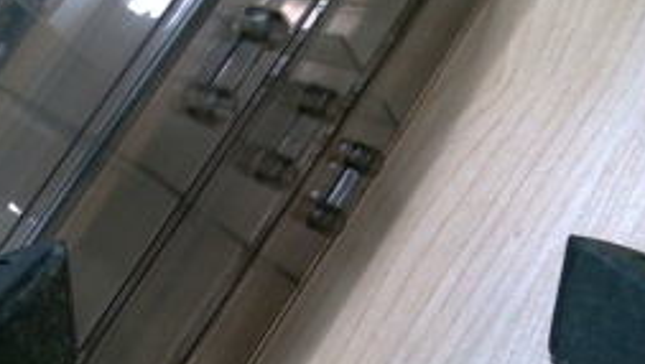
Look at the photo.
Need the closer of point <141, 113> and point <592, 235> to the camera.
Answer:
point <141, 113>
Need the closer of the box @ <135, 167> and point <422, 268> to the camera.
Answer:
the box @ <135, 167>
Need the closer of point <429, 286> and point <161, 230> to the camera.
Answer:
point <161, 230>
Give me the direct distance from point <161, 230> to the box @ <135, 167>. Round it. Say it as you would aloud.
Answer:
two centimetres
depth from camera for point <538, 330>
Round it. Say it as you would aloud.
Answer:
seventeen centimetres
